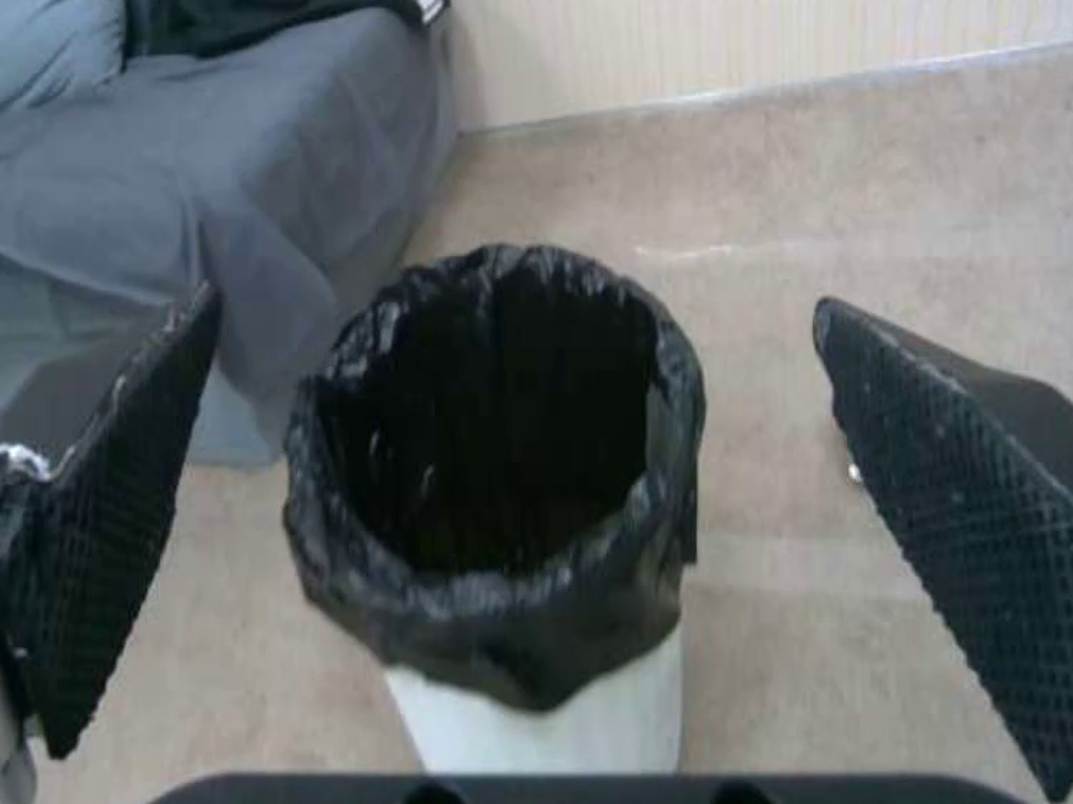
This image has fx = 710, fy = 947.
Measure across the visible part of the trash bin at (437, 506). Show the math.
Real size: about 22.3 cm
Edge pixels: (287, 501), (694, 517)
Size in pixels = sqrt((694 - 287)^2 + (517 - 501)^2) = 407 px
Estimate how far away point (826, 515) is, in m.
0.617
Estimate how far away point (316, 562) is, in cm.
37.5
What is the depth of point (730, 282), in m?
0.881
